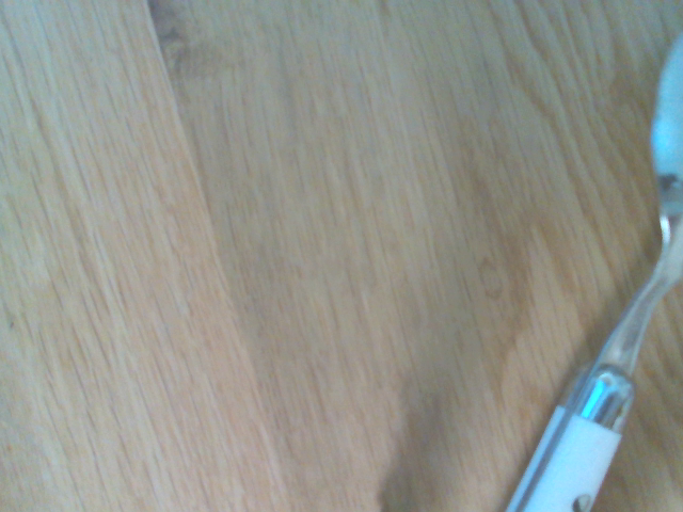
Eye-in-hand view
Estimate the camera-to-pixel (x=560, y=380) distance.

14.4 cm

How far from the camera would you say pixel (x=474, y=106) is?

14.4 cm

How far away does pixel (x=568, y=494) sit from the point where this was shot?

13.9 cm

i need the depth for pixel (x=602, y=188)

14.4 cm

